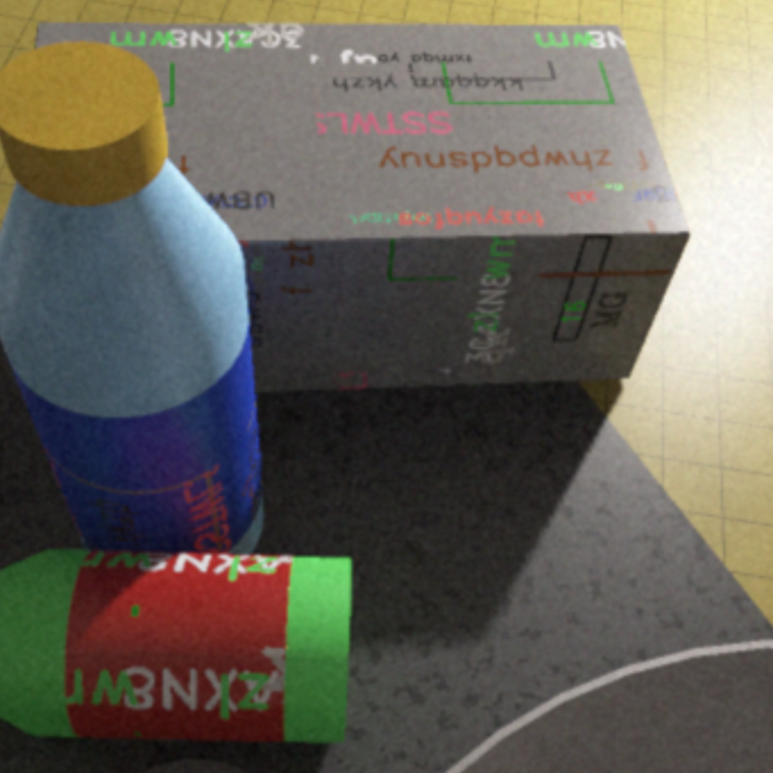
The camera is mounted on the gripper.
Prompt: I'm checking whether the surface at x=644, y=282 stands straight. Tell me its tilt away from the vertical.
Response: 0 deg

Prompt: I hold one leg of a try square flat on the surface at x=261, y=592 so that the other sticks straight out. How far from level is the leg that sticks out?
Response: 78 deg

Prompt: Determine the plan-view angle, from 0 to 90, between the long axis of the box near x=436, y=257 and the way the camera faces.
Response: 80 deg

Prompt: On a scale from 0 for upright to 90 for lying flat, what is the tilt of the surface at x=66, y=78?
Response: 90 deg

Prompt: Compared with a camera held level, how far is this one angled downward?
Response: 53 deg

